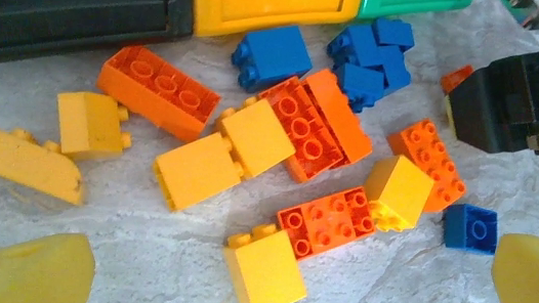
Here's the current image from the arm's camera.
Prompt: As a shutter curtain closes across the frame starting from the right, which is hidden last, the small blue brick seen at (x=469, y=225) or the yellow lego seen at (x=264, y=271)?
Response: The yellow lego.

Prompt: In a selfie-style mirrored version of this photo, is the orange lego seen at (x=151, y=87) on the right side?
Response: Yes.

Prompt: Passing an item from the spot of the orange lego seen at (x=151, y=87) to the spot of the small blue brick seen at (x=469, y=225), which image direction does it move: right or left?
Response: Right.

